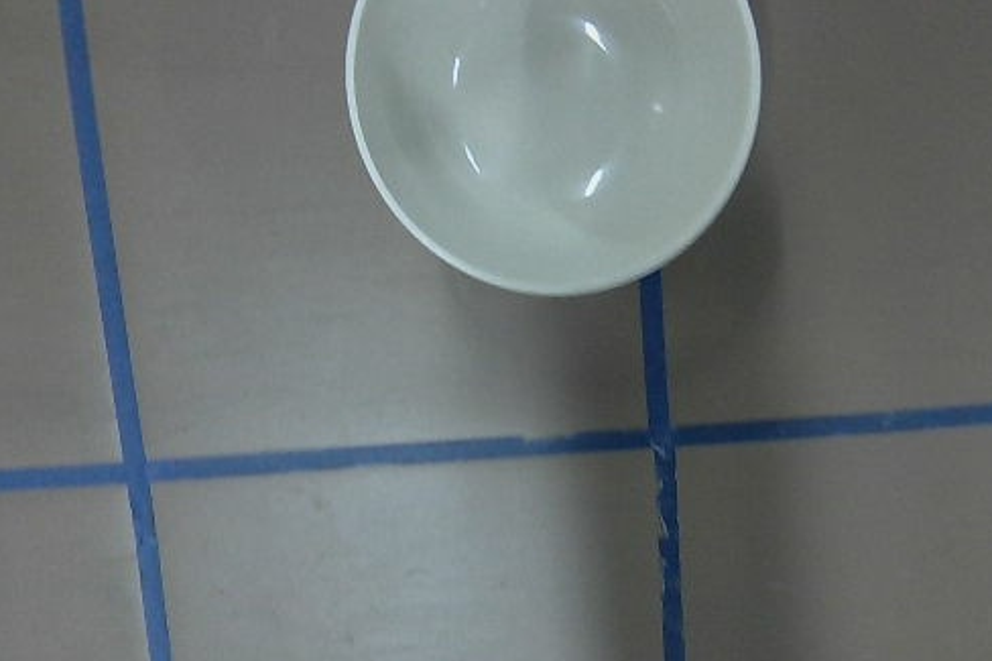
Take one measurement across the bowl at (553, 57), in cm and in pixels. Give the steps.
Real size ≈ 15.0 cm
Edge pixels: (346, 80), (759, 80)
Size in the image = 759 - 346 = 413 px
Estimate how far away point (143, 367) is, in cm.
41.8
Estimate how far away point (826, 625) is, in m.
0.45
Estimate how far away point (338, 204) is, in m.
0.41
